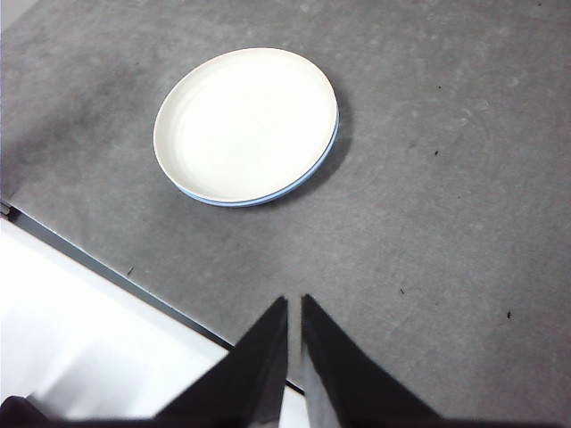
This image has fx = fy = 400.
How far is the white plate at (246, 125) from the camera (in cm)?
43.0
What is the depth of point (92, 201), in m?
0.469
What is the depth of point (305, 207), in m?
0.402
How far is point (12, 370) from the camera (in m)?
0.387
